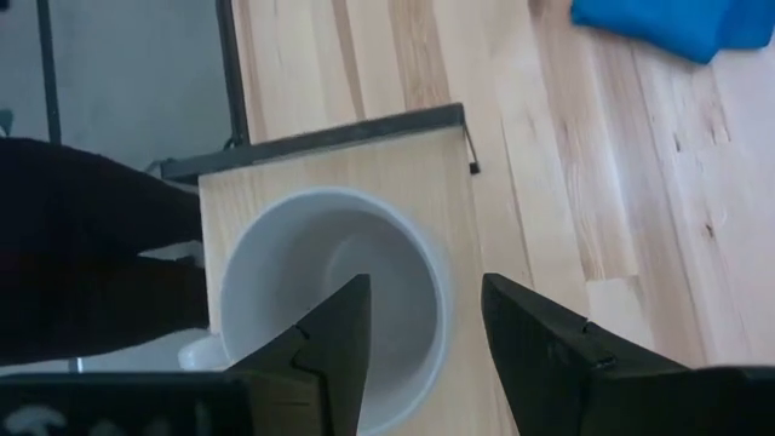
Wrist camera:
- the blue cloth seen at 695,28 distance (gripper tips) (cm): 36.2
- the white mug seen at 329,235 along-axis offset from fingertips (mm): 105
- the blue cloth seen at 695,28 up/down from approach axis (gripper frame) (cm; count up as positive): 9.0
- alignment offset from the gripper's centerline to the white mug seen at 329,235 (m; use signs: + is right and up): -0.043, -0.029
